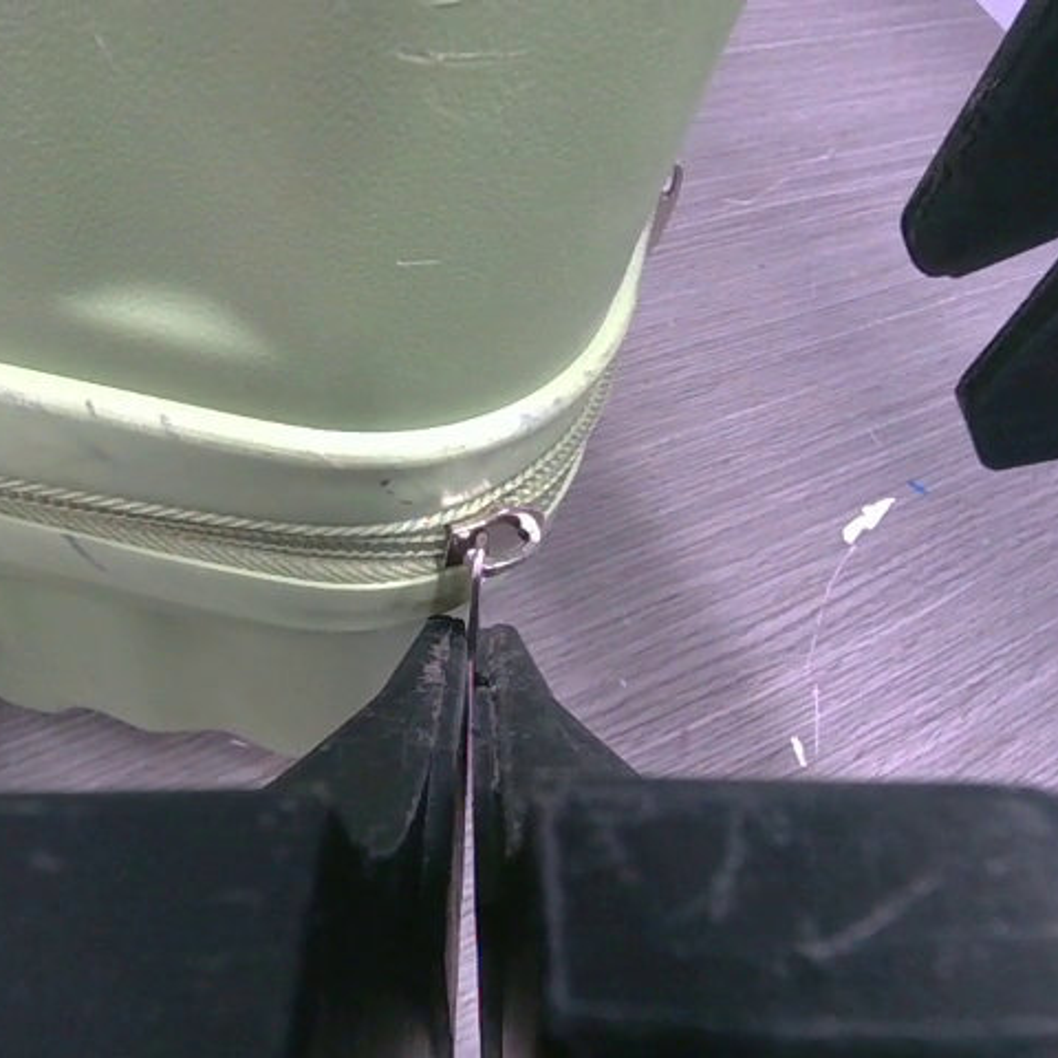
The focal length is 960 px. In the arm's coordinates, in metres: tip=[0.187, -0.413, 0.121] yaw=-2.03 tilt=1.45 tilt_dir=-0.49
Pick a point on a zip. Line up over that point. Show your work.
Zip: at (382, 552)
Where the gripper would land: (466, 649)
Error right in the image ≈ -0.018 m
Error up in the image ≈ -0.003 m
Image right, in the arm's axes = (cos(yaw), sin(yaw)) = (cos(-2.03), sin(-2.03)) = (-0.443, -0.896)
Image up, in the arm's axes = (-sin(yaw), cos(yaw)) = (0.896, -0.443)
Move = error right · image right + error up · image up = -0.018 · (-0.443, -0.896) + (-0.003) · (0.896, -0.443) = (0.005, 0.017) m
Target = tip + move = (0.187, -0.413) + (0.005, 0.017) = (0.192, -0.396) m
Length of the move = √(0.005² + 0.017²) = 0.018 m
Lined up before moving (within 0.02 m)? 0.018 < 0.02, so yes
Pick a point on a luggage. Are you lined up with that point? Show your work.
Luggage: at (89, 307)
Where the gripper would land: (466, 649)
Error right in the image ≈ -0.053 m
Error up in the image ≈ 0.006 m
Image right, in the arm's axes = (cos(yaw), sin(yaw)) = (cos(-2.03), sin(-2.03)) = (-0.443, -0.896)
Image up, in the arm's axes = (-sin(yaw), cos(yaw)) = (0.896, -0.443)
Move = error right · image right + error up · image up = -0.053 · (-0.443, -0.896) + 0.006 · (0.896, -0.443) = (0.029, 0.045) m
Target = tip + move = (0.187, -0.413) + (0.029, 0.045) = (0.216, -0.368) m
Length of the move = √(0.029² + 0.045²) = 0.054 m
Lined up (within 0.02 m)? 0.054 ≥ 0.02, so no
